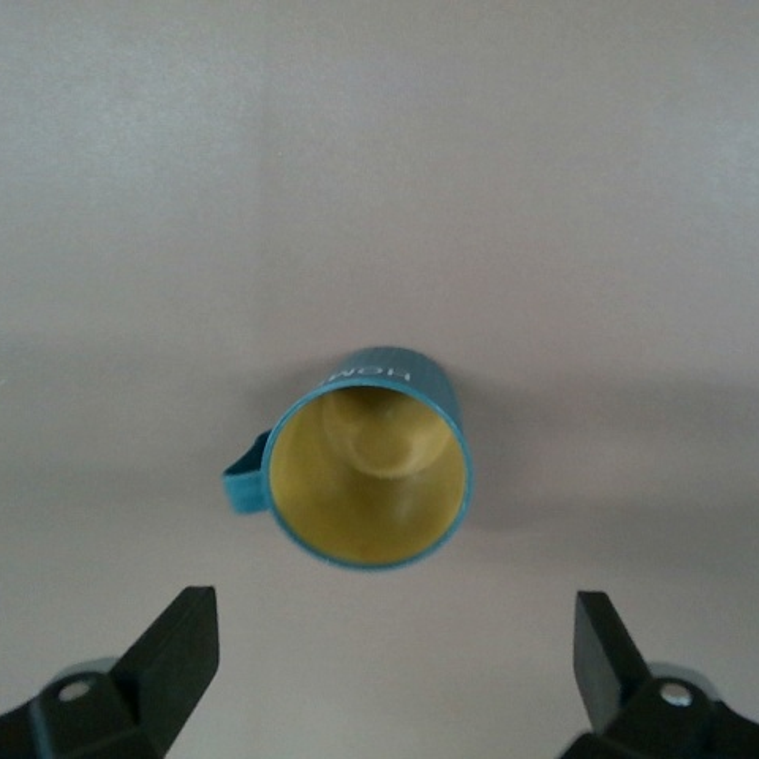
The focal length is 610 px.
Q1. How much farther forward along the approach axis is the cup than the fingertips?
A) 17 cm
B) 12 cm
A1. A)

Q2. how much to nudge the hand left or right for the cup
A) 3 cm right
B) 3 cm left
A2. B)

